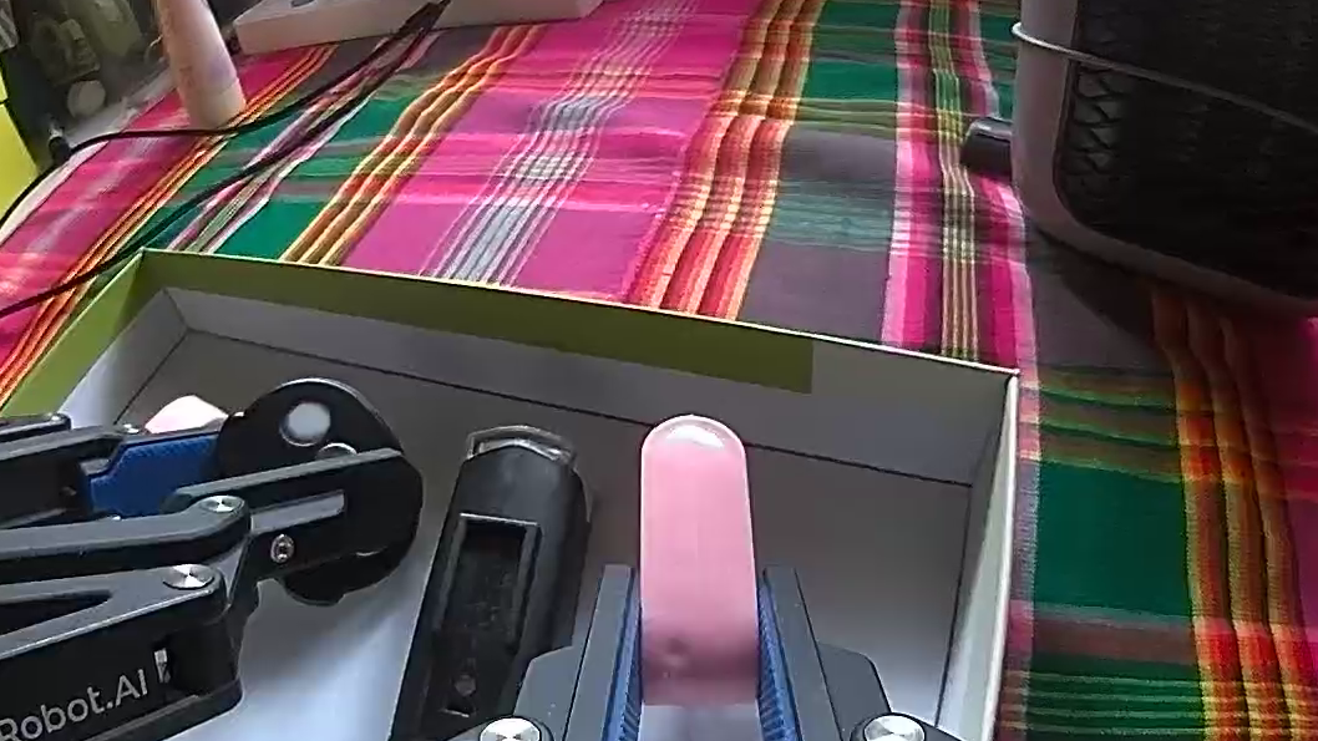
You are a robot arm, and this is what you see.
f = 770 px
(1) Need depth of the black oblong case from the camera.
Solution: 12.5 cm, roughly.
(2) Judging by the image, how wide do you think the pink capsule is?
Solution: About 1.8 cm across.
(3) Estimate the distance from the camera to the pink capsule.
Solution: Roughly 11.7 cm.
